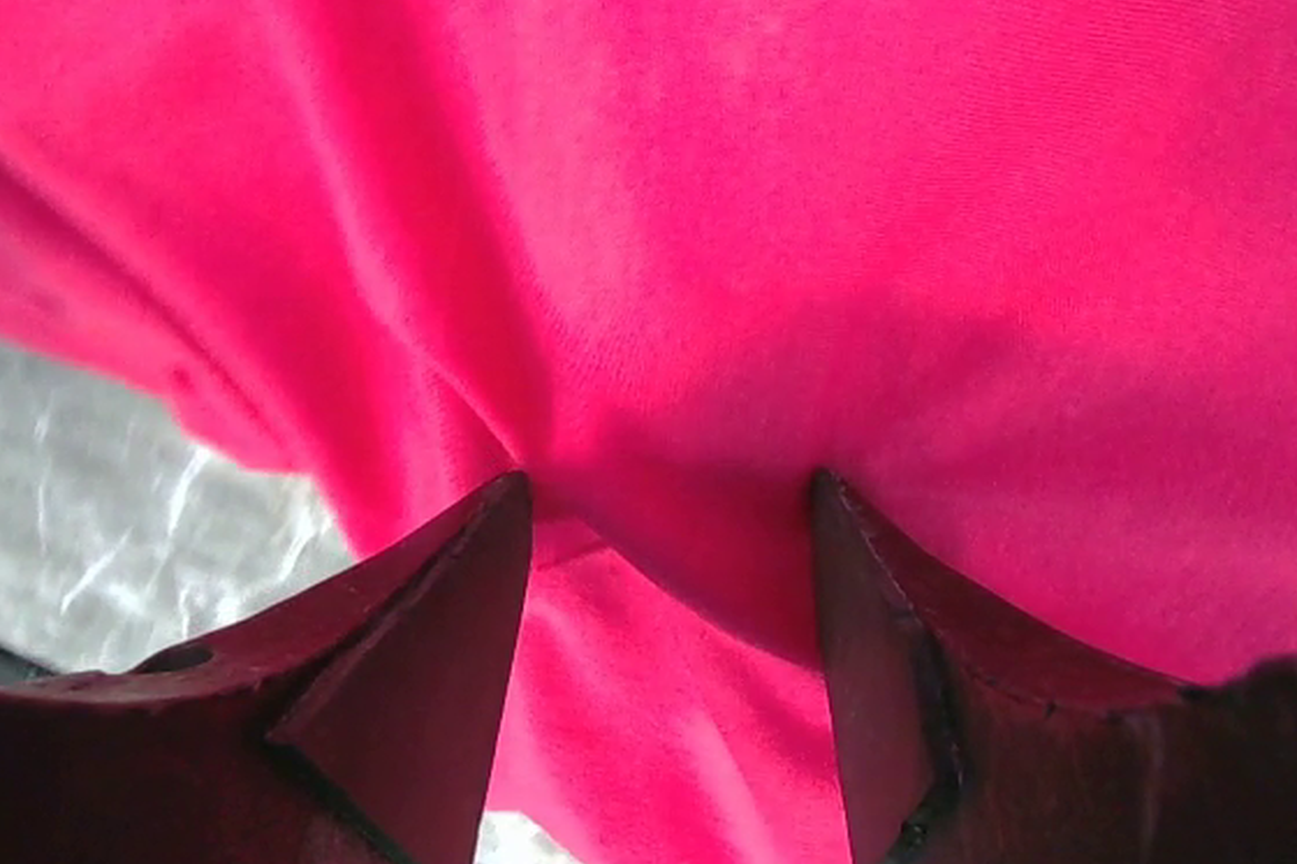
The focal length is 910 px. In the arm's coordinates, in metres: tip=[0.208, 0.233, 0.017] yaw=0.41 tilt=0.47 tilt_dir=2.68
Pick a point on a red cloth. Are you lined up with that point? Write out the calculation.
Red cloth: pixel (971, 170)
Going straight down, the gripper lands at: (671, 491)
Error right in the image ≈ 0.040 m
Error up in the image ≈ 0.055 m
Image right, in the arm's axes = (cos(yaw), sin(yaw)) = (cos(0.41), sin(0.41)) = (0.917, 0.399)
Image up, in the arm's axes = (-sin(yaw), cos(yaw)) = (-0.399, 0.917)
Move = error right × image right + error up × image up = 0.040 × (0.917, 0.399) + 0.055 × (-0.399, 0.917) = (0.015, 0.066) m
Goal = tip + move = (0.208, 0.233) + (0.015, 0.066) = (0.223, 0.299) m
Length of the move = √(0.015² + 0.066²) = 0.068 m
Lined up (within 0.02 m)? 0.068 ≥ 0.02, so no
